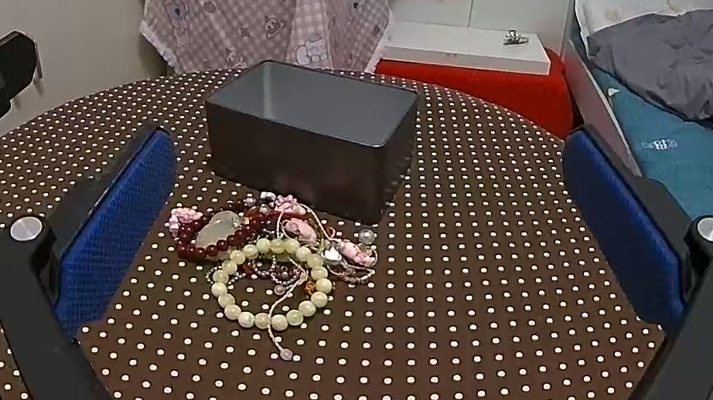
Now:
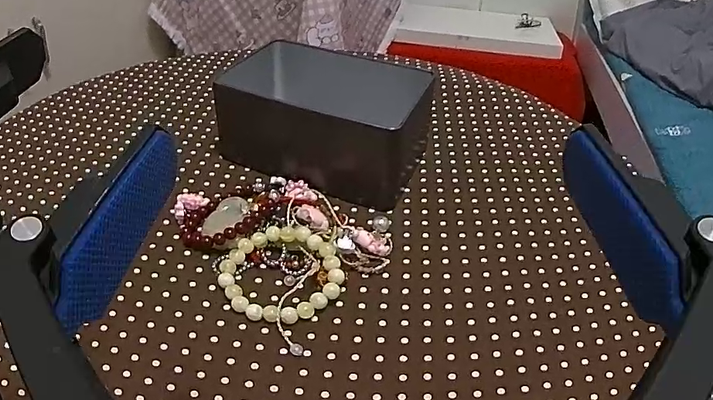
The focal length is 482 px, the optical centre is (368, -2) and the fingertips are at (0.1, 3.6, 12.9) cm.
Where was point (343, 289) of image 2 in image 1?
[330, 297]
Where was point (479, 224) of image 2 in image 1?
[461, 236]
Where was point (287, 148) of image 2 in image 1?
[277, 164]
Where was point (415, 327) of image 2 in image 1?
[400, 333]
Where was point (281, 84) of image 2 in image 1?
[271, 103]
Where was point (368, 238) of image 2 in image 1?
[354, 250]
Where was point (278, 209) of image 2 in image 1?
[268, 222]
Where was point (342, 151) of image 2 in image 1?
[332, 167]
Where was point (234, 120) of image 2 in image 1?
[226, 137]
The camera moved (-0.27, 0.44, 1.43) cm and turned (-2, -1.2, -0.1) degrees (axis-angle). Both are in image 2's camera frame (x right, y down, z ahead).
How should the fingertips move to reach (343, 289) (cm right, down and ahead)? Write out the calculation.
Match in image 1: (330, 297)
Lens distortion: too large to triangulate
Depth: about 22.7 cm
Right of the camera: about -1.4 cm
Down from the camera: about 15.9 cm
Offset = (right, down, depth) - fingertips = (-1.4, 15.9, 22.7) - (0.1, 3.6, 12.9) = (-1.5, 12.3, 9.8) cm
Would the fingertips close on that exact spot? no
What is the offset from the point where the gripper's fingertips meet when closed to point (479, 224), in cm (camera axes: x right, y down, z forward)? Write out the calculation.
Match in image 1: (461, 236)
Lens distortion: too large to triangulate
Depth: about 28.2 cm
Right of the camera: about 7.2 cm
Down from the camera: about 14.7 cm
Offset = (right, down, depth) - fingertips = (7.2, 14.7, 28.2) - (0.1, 3.6, 12.9) = (7.1, 11.1, 15.3) cm
Would the fingertips close on that exact spot? no
